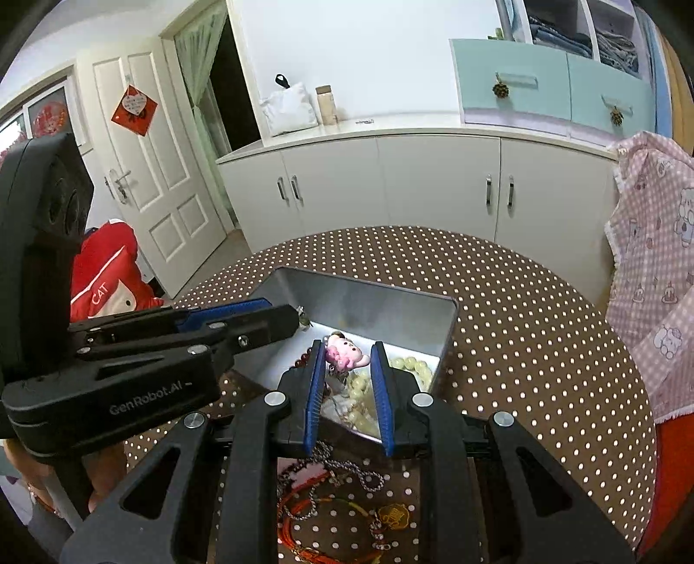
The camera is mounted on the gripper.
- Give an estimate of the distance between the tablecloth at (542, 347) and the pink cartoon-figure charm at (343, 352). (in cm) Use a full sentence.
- A straight line from the tablecloth at (542, 347) to the pink cartoon-figure charm at (343, 352) would be 16.9 cm long.
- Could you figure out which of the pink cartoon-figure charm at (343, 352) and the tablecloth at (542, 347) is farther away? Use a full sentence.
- Of the pink cartoon-figure charm at (343, 352) and the tablecloth at (542, 347), the one farther from the camera is the tablecloth.
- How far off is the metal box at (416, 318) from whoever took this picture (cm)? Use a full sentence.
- The camera is separated from the metal box at (416, 318) by 17.0 cm.
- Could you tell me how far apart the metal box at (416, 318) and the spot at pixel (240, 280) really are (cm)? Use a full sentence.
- In the real scene, the metal box at (416, 318) and the spot at pixel (240, 280) are separated by 24.0 cm, point to point.
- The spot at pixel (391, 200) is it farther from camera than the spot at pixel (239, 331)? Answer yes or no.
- Yes
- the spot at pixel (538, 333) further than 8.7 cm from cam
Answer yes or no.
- Yes
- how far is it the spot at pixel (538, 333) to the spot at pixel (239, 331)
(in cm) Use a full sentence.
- From the spot at pixel (538, 333) to the spot at pixel (239, 331) it is 22.0 cm.
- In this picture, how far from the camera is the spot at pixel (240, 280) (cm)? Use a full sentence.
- Seen from the camera, the spot at pixel (240, 280) lies at a depth of 32.6 cm.
